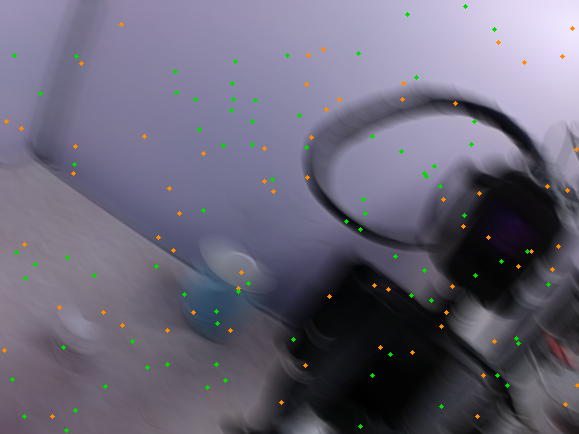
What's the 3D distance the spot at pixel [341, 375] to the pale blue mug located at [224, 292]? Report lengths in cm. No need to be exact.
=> 41cm
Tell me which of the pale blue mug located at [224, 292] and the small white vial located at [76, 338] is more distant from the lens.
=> the pale blue mug
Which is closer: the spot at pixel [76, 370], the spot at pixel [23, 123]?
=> the spot at pixel [76, 370]
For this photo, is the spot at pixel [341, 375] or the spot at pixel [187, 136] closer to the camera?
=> the spot at pixel [341, 375]
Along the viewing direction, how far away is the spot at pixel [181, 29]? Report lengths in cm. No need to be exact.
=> 66cm
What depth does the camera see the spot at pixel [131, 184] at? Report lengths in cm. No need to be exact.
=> 78cm
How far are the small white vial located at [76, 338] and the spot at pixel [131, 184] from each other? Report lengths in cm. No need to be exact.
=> 43cm
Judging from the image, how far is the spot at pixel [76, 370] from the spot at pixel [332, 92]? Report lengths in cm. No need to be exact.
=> 53cm
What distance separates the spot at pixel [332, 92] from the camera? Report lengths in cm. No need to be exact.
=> 64cm
